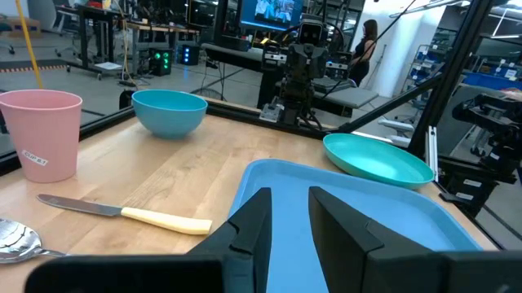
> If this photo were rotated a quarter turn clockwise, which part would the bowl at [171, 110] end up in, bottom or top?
Top.
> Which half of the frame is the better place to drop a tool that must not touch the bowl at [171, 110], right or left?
Right.
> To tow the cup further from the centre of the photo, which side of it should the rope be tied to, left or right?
Left.
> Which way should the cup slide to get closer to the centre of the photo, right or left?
Right.
